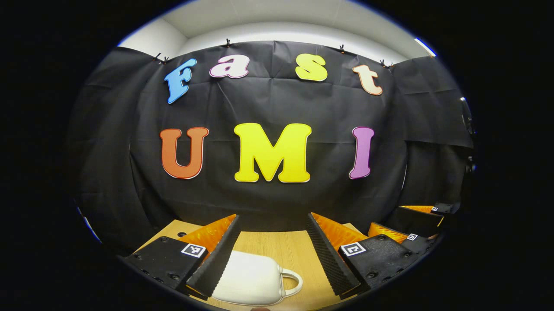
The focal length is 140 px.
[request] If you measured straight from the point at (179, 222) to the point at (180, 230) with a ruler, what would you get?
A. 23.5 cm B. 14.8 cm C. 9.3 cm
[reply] C
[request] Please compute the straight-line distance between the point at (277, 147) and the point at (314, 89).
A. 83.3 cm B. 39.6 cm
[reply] B
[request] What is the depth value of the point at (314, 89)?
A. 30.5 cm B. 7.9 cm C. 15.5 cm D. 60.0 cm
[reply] D
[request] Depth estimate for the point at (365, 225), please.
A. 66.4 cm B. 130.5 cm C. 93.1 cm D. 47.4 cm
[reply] A
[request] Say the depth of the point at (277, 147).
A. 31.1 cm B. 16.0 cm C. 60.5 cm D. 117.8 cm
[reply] C
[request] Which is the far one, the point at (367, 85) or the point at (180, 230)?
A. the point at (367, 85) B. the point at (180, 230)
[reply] A
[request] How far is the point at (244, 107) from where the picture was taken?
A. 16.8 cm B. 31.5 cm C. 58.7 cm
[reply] C
